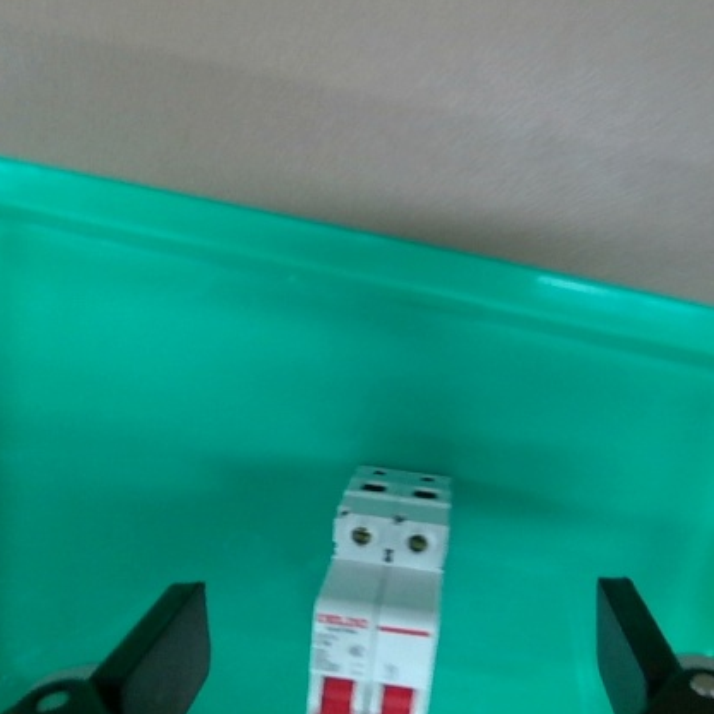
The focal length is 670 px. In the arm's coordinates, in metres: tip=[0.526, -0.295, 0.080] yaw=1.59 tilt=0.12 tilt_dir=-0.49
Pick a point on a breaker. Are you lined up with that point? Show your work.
Breaker: pixel (382, 624)
Going straight down, the gripper lands at: (418, 507)
Error right in the image ~ -0.007 m
Error up in the image ~ -0.022 m
Image right, in the arm's axes = (cos(yaw), sin(yaw)) = (cos(1.59), sin(1.59)) = (-0.019, 1.000)
Image up, in the arm's axes = (-sin(yaw), cos(yaw)) = (-1.000, -0.019)
Move = error right * image right + error up * image up = -0.007 * (-0.019, 1.000) + (-0.022) * (-1.000, -0.019) = (0.022, -0.007) m
New position = tip + move = (0.526, -0.295) + (0.022, -0.007) = (0.548, -0.302) m
Distance to move = sqrt(0.022**2 + (-0.007)**2) = 0.023 m
Lined up (within 0.02 m)? 0.023 >= 0.02, so no
